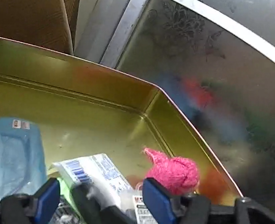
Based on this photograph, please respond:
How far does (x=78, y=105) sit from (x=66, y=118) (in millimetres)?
47

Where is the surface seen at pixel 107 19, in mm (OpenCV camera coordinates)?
(-62, -207, 520)

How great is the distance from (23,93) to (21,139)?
12.5cm

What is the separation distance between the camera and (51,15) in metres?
0.37

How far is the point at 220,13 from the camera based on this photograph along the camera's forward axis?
1.356 feet

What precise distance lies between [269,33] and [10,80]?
0.43 metres

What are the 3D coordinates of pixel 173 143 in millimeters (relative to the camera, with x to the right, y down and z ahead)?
(58, 50, 386)

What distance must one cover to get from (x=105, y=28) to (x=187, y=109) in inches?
10.00

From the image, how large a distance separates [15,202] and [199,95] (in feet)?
1.38

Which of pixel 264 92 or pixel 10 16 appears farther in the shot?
pixel 264 92

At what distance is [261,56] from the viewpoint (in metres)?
0.38

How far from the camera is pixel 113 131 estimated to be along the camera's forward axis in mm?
369

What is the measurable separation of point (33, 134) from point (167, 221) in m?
0.19

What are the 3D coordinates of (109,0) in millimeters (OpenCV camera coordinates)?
(-56, -243, 497)

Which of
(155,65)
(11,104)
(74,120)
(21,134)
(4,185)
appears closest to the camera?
(4,185)

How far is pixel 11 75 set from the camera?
32.3cm

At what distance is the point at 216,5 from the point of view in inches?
16.41

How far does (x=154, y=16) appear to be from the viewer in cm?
49.5

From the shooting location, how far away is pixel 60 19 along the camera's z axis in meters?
0.39

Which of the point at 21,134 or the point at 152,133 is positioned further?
the point at 152,133

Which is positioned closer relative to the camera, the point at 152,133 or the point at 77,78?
the point at 77,78

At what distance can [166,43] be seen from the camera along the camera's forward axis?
489mm

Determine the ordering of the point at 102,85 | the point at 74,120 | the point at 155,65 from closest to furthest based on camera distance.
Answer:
the point at 74,120 < the point at 102,85 < the point at 155,65
